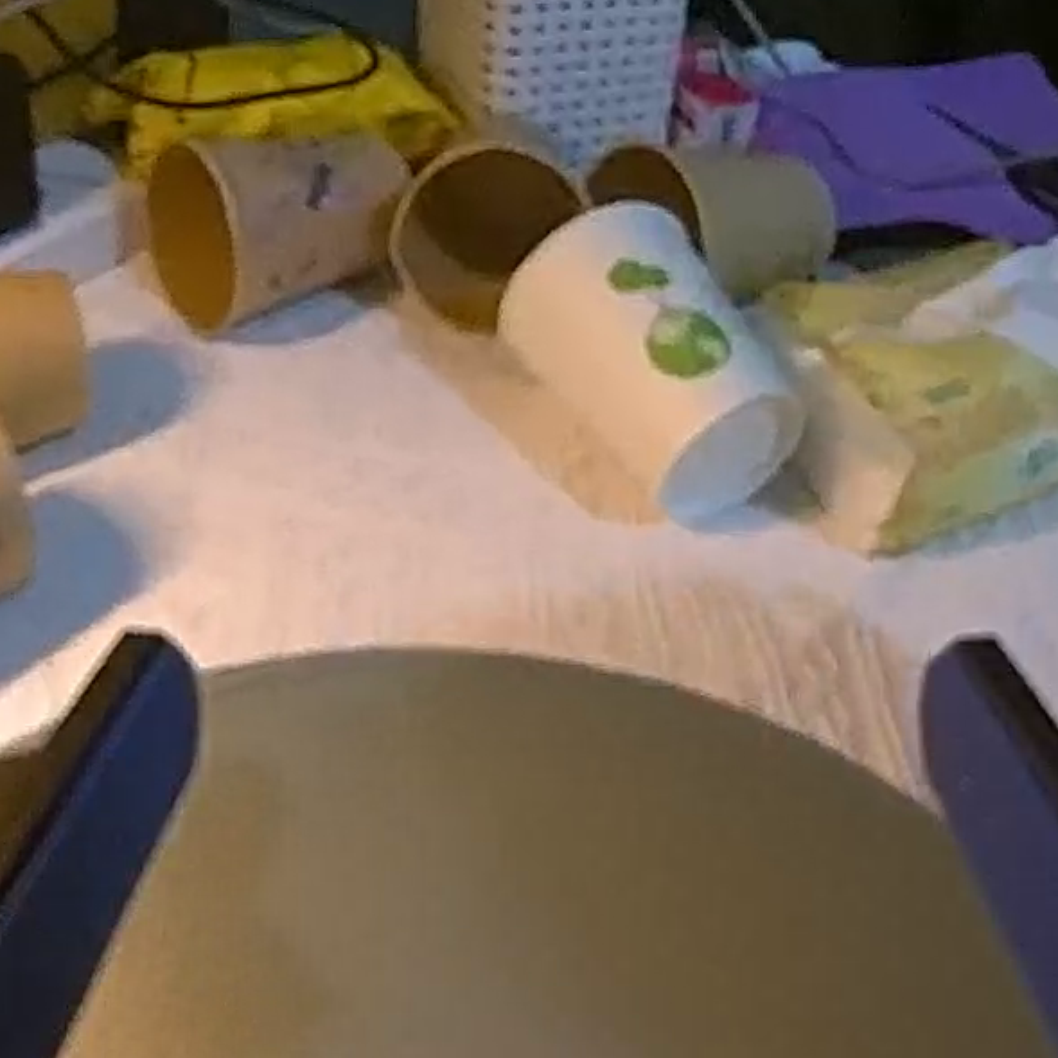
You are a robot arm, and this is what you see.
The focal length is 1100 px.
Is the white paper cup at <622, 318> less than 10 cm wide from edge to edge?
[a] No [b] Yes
b
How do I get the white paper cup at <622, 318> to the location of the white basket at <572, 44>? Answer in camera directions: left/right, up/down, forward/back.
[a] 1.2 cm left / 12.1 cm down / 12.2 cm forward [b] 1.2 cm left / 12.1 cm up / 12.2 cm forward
b
